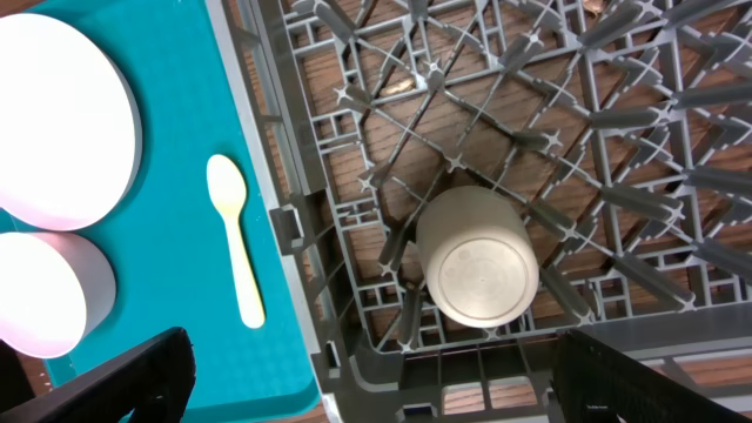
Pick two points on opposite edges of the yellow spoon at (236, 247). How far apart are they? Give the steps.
Actual span: about 15.8 cm
Opposite edges: (221, 155), (250, 327)
Span in the image = sqrt((250 - 221)^2 + (327 - 155)^2) = 174 px
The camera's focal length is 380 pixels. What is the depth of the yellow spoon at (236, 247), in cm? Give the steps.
Distance = focal length * actual span / span in the image = 380 * 15.8 / 174 = 34.5 cm
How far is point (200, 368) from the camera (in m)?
0.38
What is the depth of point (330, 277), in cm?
28.1
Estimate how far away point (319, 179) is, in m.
0.29
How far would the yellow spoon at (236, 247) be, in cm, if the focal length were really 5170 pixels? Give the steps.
Distance = focal length * actual span / span in the image = 5170 * 15.8 / 174 = 469.5 cm
